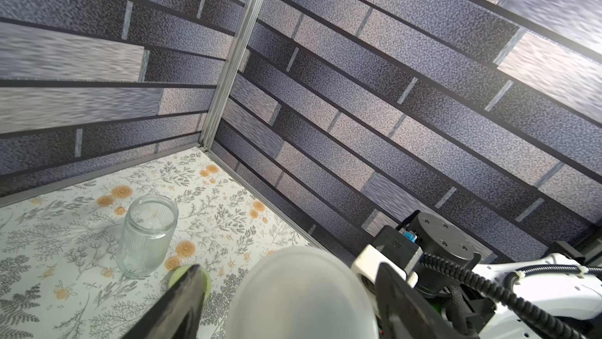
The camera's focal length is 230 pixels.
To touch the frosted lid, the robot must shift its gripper 0.5 cm right, 0.1 cm down and 1.6 cm back.
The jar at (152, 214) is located 36.7 cm from the end effector's fingertips.
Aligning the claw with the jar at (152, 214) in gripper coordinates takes 22.5 cm left and 18.2 cm down.
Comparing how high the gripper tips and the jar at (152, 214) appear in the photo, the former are lower.
